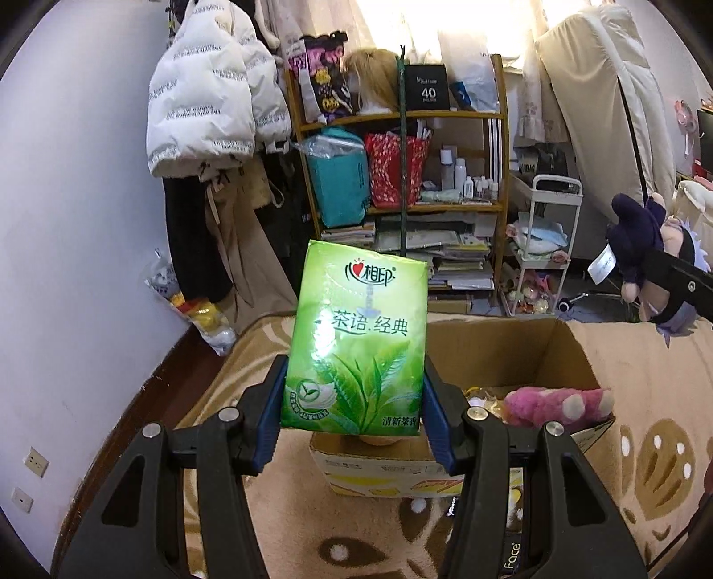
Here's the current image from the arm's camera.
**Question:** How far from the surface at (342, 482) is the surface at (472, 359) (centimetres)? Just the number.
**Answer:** 18.6

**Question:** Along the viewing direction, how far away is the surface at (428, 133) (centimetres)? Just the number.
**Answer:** 77.0

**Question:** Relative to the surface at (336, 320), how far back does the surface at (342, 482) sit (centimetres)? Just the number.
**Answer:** 9.2

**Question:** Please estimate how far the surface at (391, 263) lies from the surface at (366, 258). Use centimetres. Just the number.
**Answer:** 1.1

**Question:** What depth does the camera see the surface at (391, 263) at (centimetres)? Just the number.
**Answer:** 10.8

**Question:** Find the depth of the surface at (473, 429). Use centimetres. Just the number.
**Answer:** 6.8

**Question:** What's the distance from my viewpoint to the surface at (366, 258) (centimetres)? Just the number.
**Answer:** 10.8

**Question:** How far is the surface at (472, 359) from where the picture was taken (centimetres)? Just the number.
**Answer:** 27.8

